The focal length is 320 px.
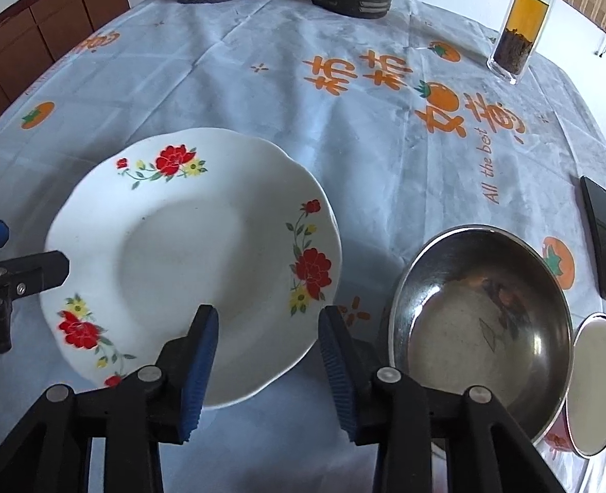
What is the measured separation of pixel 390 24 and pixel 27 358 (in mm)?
615

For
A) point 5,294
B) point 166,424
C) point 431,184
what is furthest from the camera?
point 431,184

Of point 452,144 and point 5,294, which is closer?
point 5,294

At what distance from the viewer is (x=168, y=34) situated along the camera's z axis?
35.6cm

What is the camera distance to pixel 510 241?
15.9cm

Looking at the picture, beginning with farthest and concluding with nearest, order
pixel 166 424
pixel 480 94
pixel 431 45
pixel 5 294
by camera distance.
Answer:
1. pixel 431 45
2. pixel 480 94
3. pixel 5 294
4. pixel 166 424

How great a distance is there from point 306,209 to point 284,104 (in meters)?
0.152

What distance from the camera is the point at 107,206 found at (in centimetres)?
18.3

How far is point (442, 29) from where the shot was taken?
16.98 inches

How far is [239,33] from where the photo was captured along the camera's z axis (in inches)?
13.95

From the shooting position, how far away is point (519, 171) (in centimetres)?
27.2

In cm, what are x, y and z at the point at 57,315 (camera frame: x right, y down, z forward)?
(-13.4, 4.1, 13.4)

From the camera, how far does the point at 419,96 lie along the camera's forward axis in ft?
1.014

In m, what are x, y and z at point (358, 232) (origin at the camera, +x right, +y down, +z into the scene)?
(0.040, -0.010, 0.222)

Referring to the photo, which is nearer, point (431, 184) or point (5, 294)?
point (5, 294)

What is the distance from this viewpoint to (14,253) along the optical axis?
0.188 metres

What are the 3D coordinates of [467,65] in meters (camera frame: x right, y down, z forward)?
(0.257, -0.263, 0.370)

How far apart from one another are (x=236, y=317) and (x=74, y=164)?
0.224m

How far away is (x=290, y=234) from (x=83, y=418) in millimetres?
145

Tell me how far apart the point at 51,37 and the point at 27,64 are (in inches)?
9.56

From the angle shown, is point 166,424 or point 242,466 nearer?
point 166,424

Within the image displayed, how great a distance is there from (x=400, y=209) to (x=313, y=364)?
0.132m

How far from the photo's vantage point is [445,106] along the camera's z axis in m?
0.306
